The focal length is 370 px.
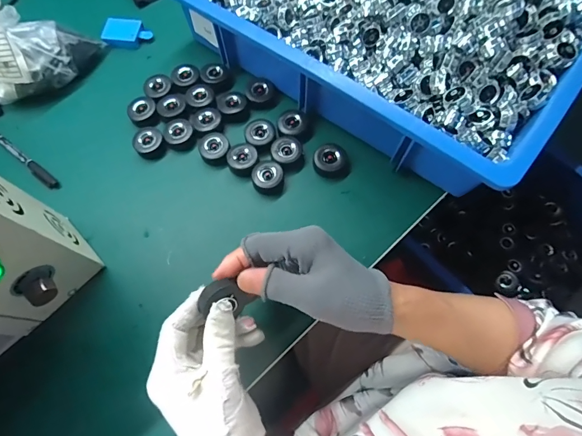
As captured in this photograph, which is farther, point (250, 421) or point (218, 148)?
point (218, 148)

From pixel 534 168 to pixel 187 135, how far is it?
1.981ft

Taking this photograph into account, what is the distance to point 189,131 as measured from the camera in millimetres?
441

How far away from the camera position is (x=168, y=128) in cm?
44.0

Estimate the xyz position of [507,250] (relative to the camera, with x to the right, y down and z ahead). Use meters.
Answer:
(0.367, 0.055, 0.672)

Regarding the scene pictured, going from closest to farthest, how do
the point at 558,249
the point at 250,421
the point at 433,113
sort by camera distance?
the point at 250,421, the point at 433,113, the point at 558,249

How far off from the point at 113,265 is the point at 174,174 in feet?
0.426

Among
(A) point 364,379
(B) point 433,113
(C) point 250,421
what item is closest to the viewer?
(C) point 250,421

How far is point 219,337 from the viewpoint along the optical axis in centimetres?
28.3

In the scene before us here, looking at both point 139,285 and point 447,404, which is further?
point 139,285

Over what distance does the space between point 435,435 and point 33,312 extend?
0.384m

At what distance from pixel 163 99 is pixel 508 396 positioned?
1.509 feet

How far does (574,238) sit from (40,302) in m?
0.806

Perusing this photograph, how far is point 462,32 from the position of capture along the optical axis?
1.293ft

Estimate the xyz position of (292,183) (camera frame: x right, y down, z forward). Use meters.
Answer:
(0.000, -0.042, 0.441)

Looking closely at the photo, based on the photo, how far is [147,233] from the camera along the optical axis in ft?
1.351

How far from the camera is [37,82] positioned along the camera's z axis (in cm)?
44.2

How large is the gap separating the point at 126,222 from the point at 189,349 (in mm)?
188

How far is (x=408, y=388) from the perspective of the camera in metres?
0.350

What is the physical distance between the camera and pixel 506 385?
29.8 centimetres

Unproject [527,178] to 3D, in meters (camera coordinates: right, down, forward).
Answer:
(0.413, -0.071, 0.696)

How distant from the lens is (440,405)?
31.7cm

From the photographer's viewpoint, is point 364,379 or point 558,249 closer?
point 364,379
